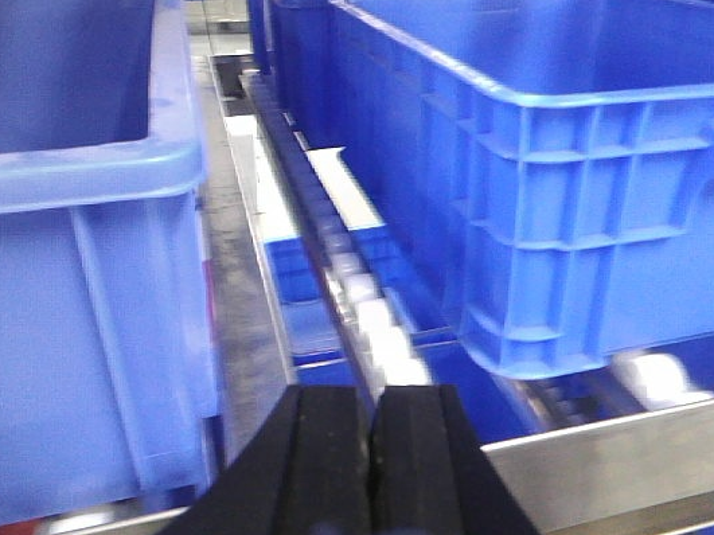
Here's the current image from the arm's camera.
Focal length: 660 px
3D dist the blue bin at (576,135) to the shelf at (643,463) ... 165 millimeters.
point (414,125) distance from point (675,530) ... 289 millimeters.
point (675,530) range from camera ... 370 millimeters.
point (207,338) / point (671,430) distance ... 228 millimeters.
